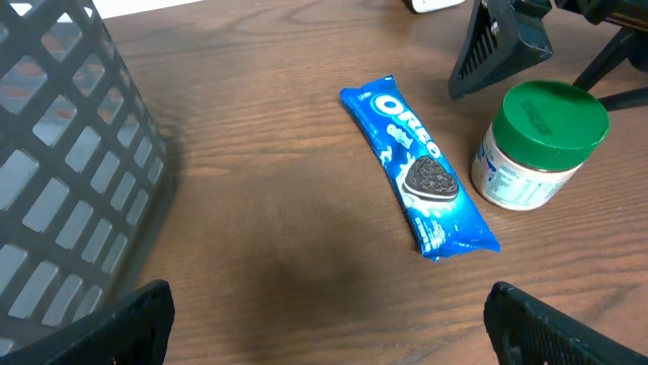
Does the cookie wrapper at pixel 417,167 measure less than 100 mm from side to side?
yes

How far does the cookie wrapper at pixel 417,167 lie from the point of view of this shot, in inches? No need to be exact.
approx. 11 in

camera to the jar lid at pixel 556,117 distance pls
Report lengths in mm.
approx. 218 mm

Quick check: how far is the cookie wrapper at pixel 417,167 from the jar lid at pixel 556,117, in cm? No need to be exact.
approx. 10 cm

